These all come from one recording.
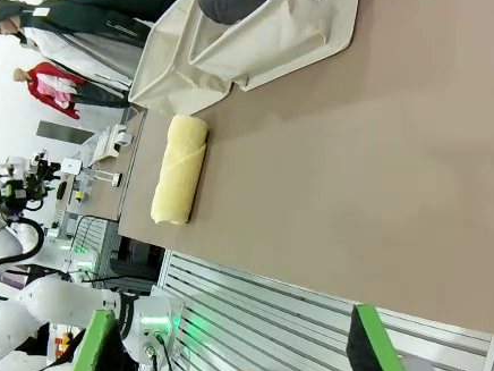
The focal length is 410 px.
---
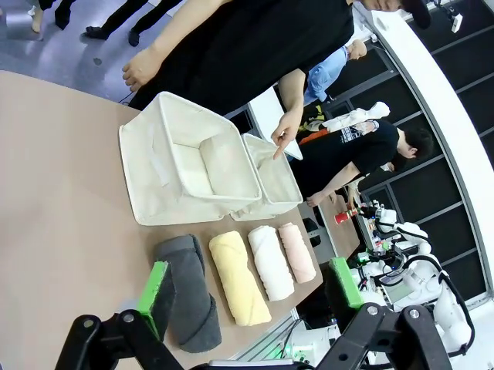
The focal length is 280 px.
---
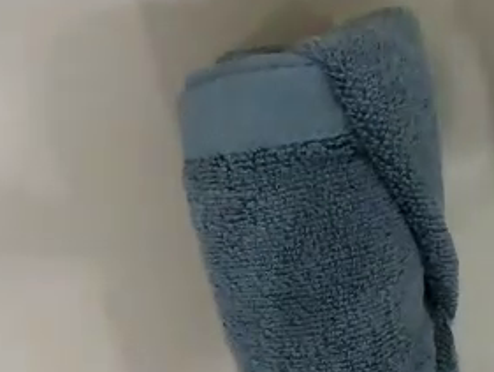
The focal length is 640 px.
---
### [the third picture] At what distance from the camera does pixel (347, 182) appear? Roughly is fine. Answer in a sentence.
It's 7 inches away.

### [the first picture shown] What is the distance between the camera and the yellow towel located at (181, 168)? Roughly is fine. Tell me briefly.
Looks like 31 inches.

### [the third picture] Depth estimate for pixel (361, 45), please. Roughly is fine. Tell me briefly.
About 6 inches from the camera.

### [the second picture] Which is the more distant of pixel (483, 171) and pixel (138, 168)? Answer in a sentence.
Pixel (483, 171), it's more distant.

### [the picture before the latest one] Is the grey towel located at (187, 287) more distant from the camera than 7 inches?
yes

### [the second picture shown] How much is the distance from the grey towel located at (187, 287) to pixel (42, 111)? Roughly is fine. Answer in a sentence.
It comes to 16 inches.

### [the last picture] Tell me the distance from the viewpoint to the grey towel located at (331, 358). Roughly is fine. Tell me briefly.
Somewhere near 7 inches.

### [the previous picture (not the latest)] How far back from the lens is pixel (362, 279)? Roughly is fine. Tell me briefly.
75 inches, roughly.

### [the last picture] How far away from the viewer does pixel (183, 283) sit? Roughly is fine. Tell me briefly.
10 inches from the camera.

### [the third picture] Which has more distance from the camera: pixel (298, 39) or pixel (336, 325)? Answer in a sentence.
Pixel (298, 39) is deeper.

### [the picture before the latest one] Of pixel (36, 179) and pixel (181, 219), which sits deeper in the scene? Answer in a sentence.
It's pixel (181, 219).

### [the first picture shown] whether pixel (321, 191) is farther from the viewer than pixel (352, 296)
yes

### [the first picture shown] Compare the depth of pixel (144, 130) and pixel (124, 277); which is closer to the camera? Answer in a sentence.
That's pixel (144, 130).

